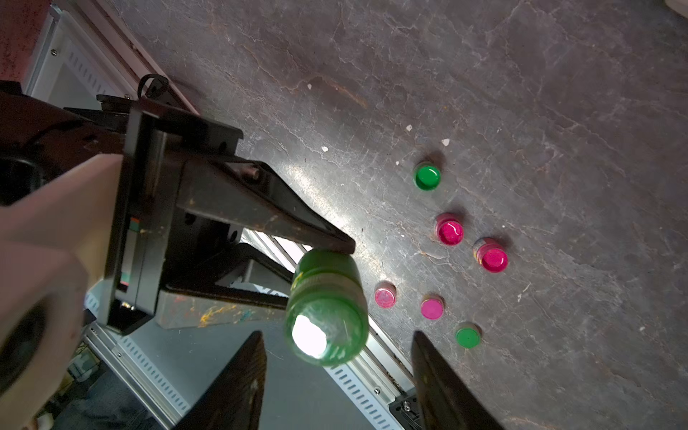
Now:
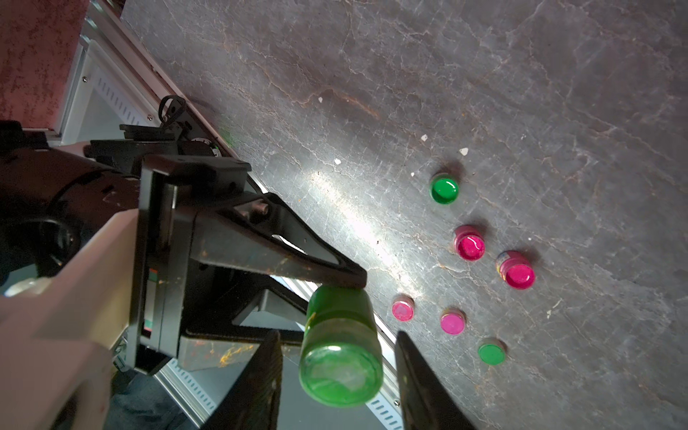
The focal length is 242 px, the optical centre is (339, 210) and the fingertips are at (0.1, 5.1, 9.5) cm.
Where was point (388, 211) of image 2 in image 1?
[373, 199]
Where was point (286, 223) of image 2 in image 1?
[276, 190]
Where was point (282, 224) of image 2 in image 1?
[271, 192]
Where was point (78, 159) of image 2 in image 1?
[56, 109]
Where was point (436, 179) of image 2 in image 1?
[420, 167]
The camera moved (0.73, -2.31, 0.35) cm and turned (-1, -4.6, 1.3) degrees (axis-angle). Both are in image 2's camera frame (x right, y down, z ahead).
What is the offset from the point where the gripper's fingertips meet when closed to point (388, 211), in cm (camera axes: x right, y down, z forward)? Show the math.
In image 1: (373, 199)
Lens distortion: small
Without the rotation = (373, 199) rotated by (1, 4.6, -1.3) degrees = (393, 194)
Shift in y = 194 - 211 = -17 px
Pixels from centre = 194 - 210 = -16 px
Depth = (focal length · move down - pixels from centre · move ahead) / shift = (242 · (-2.31) - (-16) · 0.35) / (-17) = (-559.02 - (-5.6)) / (-17) = -553.42 / (-17) = 32.6 cm
Right of the camera = (x - centre x) · depth / focal length = (388 - 339) · 32.6 / 242 = 6.6 cm
Down from the camera = (y - centre y) · depth / focal length = (211 - 210) · 32.6 / 242 = 0.1 cm
From the fingertips = (right, down, depth) - fingertips = (6.6, 0.1, 32.6) - (0.1, 5.1, 9.5) = (6.5, -5.0, 23.1) cm
Would the fingertips close on that exact spot? no
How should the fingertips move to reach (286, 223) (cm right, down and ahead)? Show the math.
In image 1: (276, 190)
Lens distortion: small, but non-square pixels can throw off triangulation
Depth by eye ≈ 14.7 cm
Right of the camera = (x - centre x) · depth / focal length = (286 - 339) · 14.7 / 242 = -3.2 cm
Down from the camera = (y - centre y) · depth / focal length = (223 - 210) · 14.7 / 242 = 0.8 cm
From the fingertips = (right, down, depth) - fingertips = (-3.2, 0.8, 14.7) - (0.1, 5.1, 9.5) = (-3.3, -4.3, 5.2) cm
Would the fingertips close on that exact spot? no
